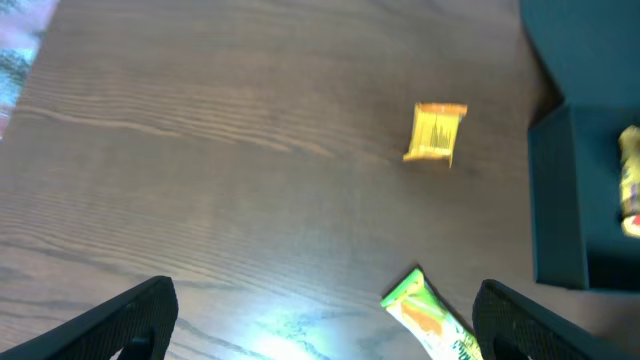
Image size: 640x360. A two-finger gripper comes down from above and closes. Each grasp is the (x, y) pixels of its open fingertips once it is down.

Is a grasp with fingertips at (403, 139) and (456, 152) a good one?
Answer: Yes

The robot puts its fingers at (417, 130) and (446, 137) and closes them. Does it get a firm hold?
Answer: No

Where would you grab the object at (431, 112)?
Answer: [[403, 127], [460, 141]]

